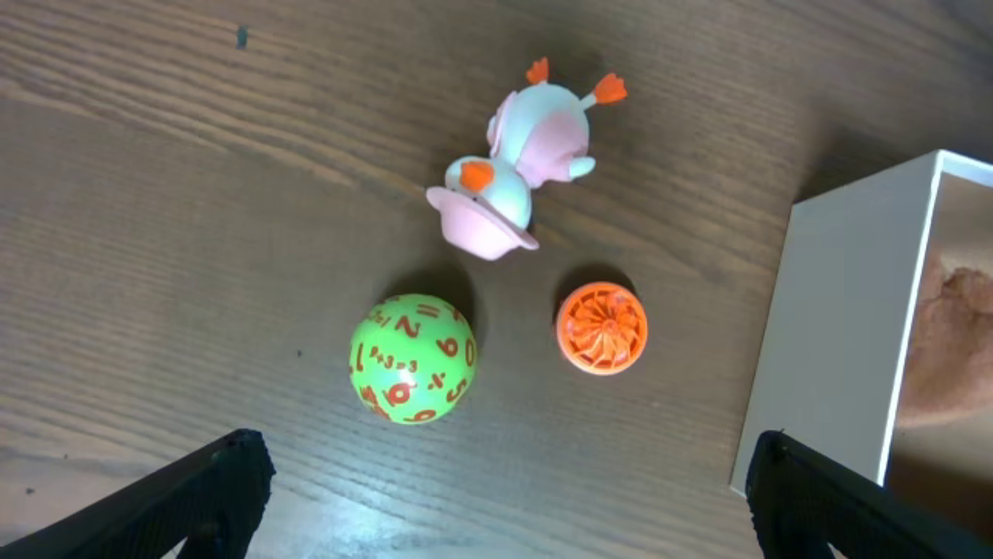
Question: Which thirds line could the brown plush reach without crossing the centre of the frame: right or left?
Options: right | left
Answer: right

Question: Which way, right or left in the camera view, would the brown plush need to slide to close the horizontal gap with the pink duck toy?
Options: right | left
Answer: left

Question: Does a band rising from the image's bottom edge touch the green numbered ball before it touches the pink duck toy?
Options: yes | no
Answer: yes

